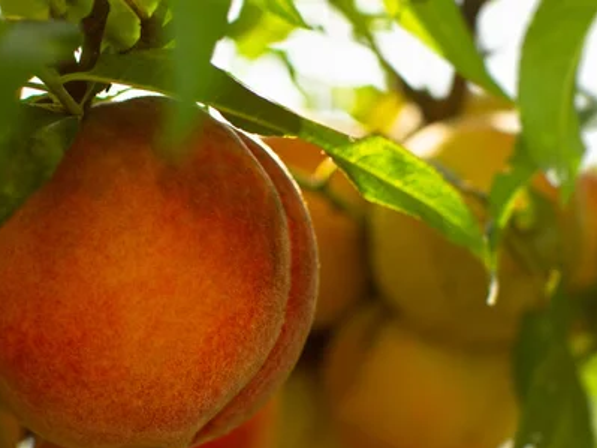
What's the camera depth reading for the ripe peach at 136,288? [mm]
about 376 millimetres
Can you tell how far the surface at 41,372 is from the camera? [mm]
about 383 millimetres
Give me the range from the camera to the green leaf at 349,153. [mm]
about 404 millimetres
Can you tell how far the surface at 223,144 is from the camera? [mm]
about 391 millimetres
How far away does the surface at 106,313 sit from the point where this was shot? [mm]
about 375 millimetres
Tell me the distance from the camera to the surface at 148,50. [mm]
about 384 millimetres
